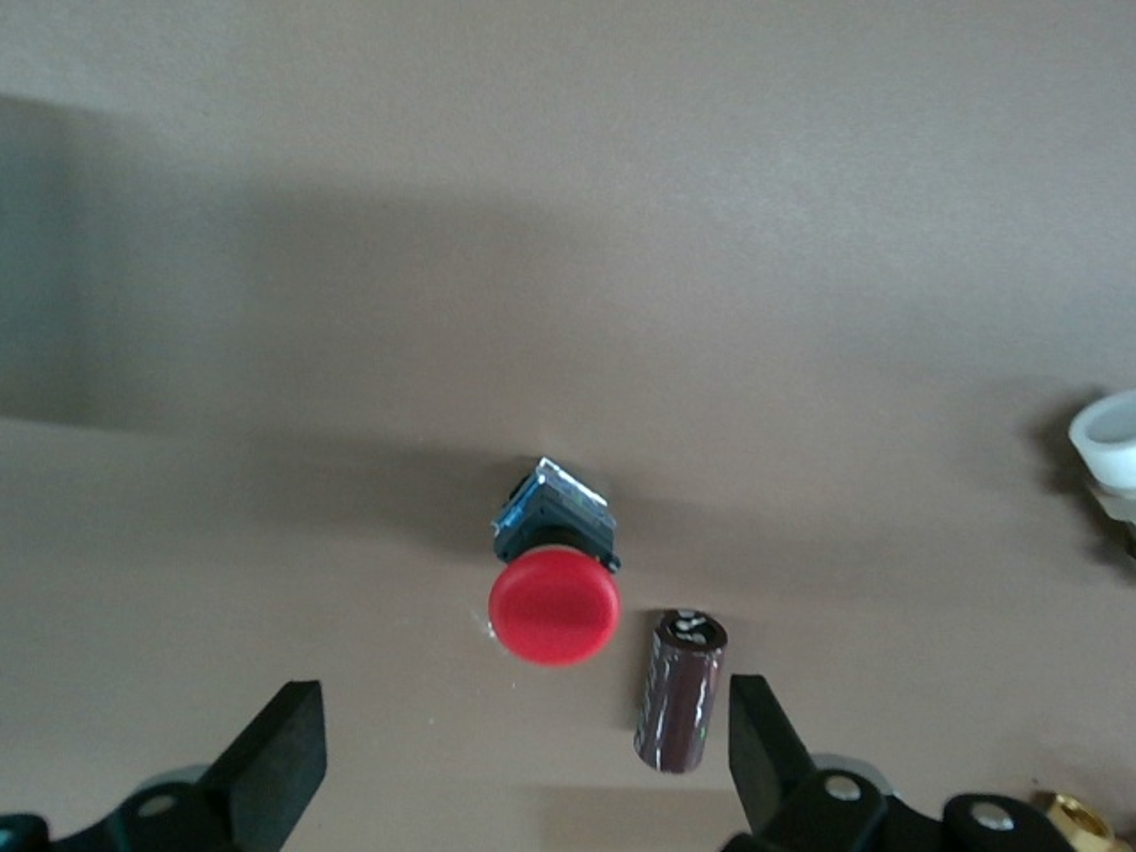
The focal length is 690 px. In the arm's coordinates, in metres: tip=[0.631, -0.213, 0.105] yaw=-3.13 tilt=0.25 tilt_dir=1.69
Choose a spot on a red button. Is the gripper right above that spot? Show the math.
Red button: at (554, 602)
Spot straight below the gripper: (533, 614)
Gap right in the image ≈ 0.006 m
Gap up in the image ≈ 0.004 m
Image right, in the arm's axes = (cos(yaw), sin(yaw)) = (cos(-3.13), sin(-3.13)) = (-1.000, -0.012)
Image up, in the arm's axes = (-sin(yaw), cos(yaw)) = (0.012, -1.000)
Move = gap right * image right + gap up * image up = 0.006 * (-1.000, -0.012) + 0.004 * (0.012, -1.000) = (-0.006, -0.004) m
New position = tip + move = (0.631, -0.213) + (-0.006, -0.004) = (0.625, -0.217) m
Length of the move = sqrt((-0.006)^2 + (-0.004)^2) = 0.007 m
Lined up (within 0.02 m)? 0.007 < 0.02, so yes
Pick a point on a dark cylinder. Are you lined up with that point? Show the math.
Dark cylinder: at (687, 646)
Spot straight below the gripper: (533, 614)
Gap right in the image ≈ 0.055 m
Gap up in the image ≈ -0.053 m
Image right, in the arm's axes = (cos(yaw), sin(yaw)) = (cos(-3.13), sin(-3.13)) = (-1.000, -0.012)
Image up, in the arm's axes = (-sin(yaw), cos(yaw)) = (0.012, -1.000)
Move = gap right * image right + gap up * image up = 0.055 * (-1.000, -0.012) + (-0.053) * (0.012, -1.000) = (-0.056, 0.052) m
New position = tip + move = (0.631, -0.213) + (-0.056, 0.052) = (0.575, -0.161) m
Length of the move = sqrt((-0.056)^2 + 0.052^2) = 0.076 m
Lined up (within 0.02 m)? 0.076 >= 0.02, so no
